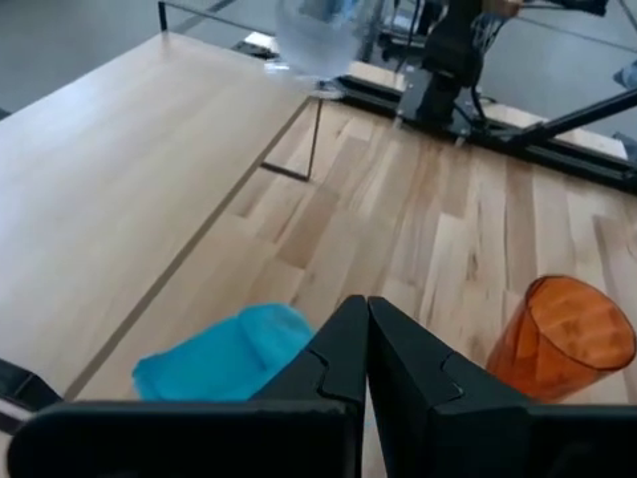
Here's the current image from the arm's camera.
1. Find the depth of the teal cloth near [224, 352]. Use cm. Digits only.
37.3
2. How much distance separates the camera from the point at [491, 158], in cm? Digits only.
68.6
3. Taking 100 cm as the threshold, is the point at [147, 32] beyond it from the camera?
yes
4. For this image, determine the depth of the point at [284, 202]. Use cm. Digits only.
54.3
